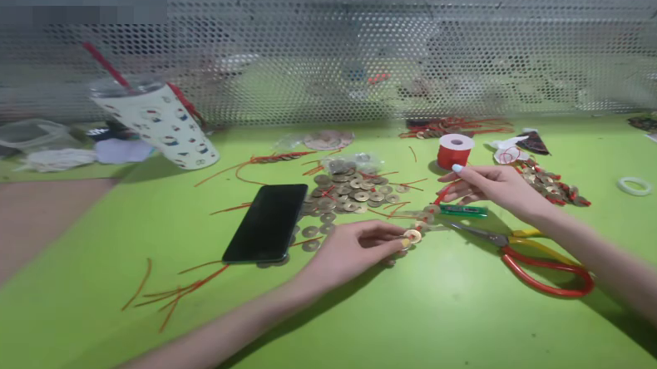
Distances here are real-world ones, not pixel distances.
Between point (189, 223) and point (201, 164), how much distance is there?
15.8 cm

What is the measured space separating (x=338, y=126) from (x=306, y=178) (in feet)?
0.71

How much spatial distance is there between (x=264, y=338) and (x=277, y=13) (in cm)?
116.9

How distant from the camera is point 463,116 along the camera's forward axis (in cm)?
56.3

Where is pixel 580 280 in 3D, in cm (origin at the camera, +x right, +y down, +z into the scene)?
(29.6, 15.6, 24.7)

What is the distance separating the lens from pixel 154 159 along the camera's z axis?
0.59 metres

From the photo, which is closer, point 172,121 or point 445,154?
point 445,154

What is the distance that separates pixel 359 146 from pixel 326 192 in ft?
0.55

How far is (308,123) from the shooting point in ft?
2.10

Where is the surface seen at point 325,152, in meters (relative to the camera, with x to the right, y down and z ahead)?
(-0.002, -0.085, 0.534)

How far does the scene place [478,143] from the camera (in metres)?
0.49

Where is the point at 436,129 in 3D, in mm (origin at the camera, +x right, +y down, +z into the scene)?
(234, -165, 538)

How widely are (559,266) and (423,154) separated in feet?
1.06

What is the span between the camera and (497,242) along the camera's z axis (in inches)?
11.71

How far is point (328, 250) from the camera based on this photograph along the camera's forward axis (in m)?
0.28

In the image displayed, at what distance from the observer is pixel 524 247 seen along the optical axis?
0.28 m

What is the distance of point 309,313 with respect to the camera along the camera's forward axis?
0.27 metres

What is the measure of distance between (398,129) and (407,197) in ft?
0.82

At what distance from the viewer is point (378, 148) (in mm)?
518
